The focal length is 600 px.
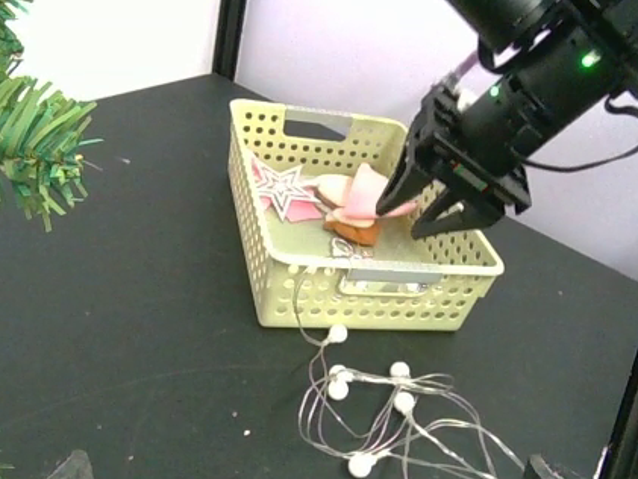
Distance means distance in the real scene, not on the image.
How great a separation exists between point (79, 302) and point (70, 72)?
0.426 m

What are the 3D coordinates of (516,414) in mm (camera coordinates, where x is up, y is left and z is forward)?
(-144, -161, 479)

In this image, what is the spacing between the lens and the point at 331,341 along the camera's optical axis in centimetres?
49.4

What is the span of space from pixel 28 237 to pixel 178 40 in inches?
19.52

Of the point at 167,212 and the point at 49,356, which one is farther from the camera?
the point at 167,212

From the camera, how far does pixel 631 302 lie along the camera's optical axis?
0.670 m

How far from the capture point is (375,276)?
46.8cm

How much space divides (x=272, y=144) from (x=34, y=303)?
13.08 inches

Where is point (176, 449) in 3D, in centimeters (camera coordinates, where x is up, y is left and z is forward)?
(-13.8, 9.4, 37.7)

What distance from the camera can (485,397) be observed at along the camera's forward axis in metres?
0.488

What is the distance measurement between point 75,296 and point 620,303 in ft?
1.866

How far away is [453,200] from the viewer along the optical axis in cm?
47.8

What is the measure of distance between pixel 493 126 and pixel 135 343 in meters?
0.305

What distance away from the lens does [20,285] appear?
0.467 m

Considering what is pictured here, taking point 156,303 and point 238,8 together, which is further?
point 238,8

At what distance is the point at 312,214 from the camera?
65.3 centimetres

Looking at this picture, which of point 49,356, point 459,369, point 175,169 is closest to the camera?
point 49,356

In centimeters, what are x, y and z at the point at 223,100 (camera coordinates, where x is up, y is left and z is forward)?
(19.9, 13.8, 87.2)

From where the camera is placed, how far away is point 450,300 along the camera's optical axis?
1.655 ft

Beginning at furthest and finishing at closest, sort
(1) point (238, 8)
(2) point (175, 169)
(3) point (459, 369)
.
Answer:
(1) point (238, 8) > (2) point (175, 169) > (3) point (459, 369)

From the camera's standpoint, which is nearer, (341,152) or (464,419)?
(464,419)

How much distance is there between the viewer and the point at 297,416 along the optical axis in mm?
425

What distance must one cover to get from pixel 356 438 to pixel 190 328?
0.522ft
